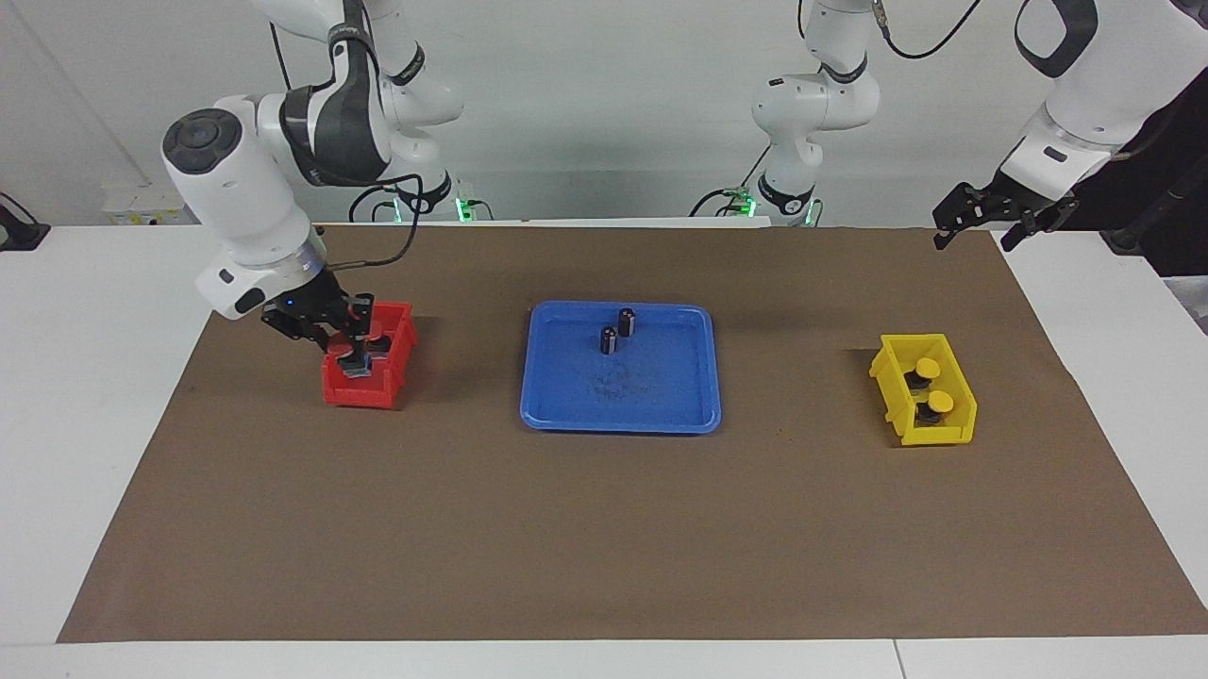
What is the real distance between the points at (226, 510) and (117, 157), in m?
1.488
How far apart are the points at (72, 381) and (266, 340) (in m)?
0.313
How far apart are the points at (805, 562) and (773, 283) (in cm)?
54.1
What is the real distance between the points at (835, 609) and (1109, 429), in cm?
61.5
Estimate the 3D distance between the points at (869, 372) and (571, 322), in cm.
54.7
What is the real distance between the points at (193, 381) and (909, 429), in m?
1.207
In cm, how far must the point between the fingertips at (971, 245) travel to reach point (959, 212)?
10.1
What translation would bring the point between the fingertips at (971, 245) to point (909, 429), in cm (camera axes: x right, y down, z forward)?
-0.2, 27.2, 15.5
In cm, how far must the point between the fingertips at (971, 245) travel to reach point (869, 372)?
31.5
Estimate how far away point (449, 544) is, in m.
0.857
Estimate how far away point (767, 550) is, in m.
0.862
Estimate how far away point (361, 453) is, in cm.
93.6
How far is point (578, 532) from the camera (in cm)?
86.9
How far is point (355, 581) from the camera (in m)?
0.824
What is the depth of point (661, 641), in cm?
78.4
